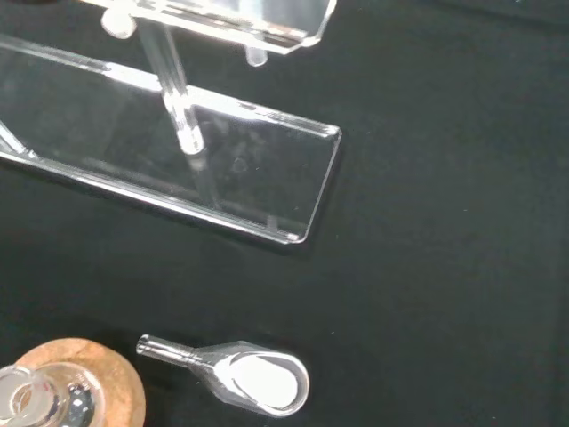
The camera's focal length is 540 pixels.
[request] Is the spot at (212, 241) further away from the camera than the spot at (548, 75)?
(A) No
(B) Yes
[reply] A
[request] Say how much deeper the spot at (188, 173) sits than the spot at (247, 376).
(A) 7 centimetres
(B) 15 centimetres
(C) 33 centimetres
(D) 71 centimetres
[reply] A
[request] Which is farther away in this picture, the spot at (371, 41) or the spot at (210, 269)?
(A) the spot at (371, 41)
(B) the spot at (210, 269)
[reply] A
